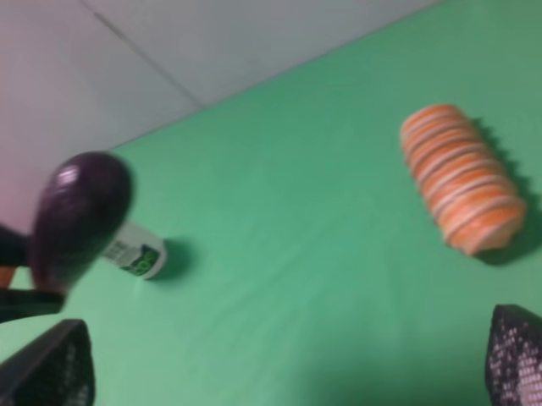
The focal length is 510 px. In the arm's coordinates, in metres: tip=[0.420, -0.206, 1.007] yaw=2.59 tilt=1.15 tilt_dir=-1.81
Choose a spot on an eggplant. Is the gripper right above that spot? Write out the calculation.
Eggplant: pixel (75, 216)
Where the gripper would land: below the picture
Error right in the picture ≈ -0.119 m
Error up in the picture ≈ 0.092 m
Picture right, in the arm's axes = (cos(yaw), sin(yaw)) = (cos(2.59), sin(2.59)) = (-0.852, 0.524)
Picture up, in the arm's axes = (-sin(yaw), cos(yaw)) = (-0.524, -0.852)
Move = error right × picture right + error up × picture up = -0.119 × (-0.852, 0.524) + 0.092 × (-0.524, -0.852) = (0.053, -0.141) m
New position = tip + move = (0.420, -0.206) + (0.053, -0.141) = (0.473, -0.347) m
Distance to move = √(0.053² + (-0.141)²) = 0.151 m
Lined up (within 0.02 m)? 0.151 ≥ 0.02, so no
